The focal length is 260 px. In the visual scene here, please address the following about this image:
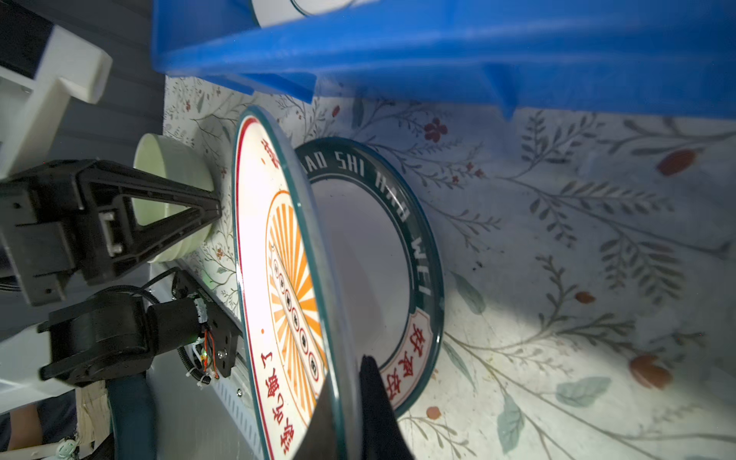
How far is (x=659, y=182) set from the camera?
10.4 cm

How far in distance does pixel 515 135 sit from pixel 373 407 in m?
0.136

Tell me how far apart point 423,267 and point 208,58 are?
0.527 feet

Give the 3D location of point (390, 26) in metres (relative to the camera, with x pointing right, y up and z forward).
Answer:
(0.010, 0.049, 0.068)

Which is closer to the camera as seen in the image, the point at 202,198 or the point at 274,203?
the point at 274,203

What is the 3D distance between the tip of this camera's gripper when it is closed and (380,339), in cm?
9.2

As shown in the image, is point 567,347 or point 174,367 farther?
point 174,367

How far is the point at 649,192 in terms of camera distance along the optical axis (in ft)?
0.346

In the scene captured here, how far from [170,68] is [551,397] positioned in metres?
0.295

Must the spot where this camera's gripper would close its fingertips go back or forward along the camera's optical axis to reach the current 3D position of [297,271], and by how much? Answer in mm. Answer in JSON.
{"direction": "forward", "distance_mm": 53}

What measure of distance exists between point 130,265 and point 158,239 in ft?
0.079

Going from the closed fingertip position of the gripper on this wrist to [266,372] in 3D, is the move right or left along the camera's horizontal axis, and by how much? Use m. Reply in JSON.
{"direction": "left", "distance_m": 0.068}

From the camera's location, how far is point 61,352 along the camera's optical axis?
26.4 centimetres

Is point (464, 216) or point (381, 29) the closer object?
point (381, 29)

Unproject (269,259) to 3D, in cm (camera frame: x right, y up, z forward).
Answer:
(-6.2, -2.4, 18.8)

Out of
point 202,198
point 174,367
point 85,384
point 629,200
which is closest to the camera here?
point 629,200

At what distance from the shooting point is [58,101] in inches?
5.86

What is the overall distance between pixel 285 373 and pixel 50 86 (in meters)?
0.207

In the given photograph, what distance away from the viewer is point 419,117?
0.167 m

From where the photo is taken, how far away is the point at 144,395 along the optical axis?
1.917 ft

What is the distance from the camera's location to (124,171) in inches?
7.19

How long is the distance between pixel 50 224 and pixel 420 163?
21.3cm

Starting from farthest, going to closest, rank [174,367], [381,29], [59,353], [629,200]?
[174,367], [59,353], [629,200], [381,29]

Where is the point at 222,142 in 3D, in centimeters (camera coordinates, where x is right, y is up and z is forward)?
(-17.7, 10.2, 34.5)

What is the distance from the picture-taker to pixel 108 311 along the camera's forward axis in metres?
0.296

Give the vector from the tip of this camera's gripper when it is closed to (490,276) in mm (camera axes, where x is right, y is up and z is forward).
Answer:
(76, 23, 49)

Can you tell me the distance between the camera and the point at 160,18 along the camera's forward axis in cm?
20.0
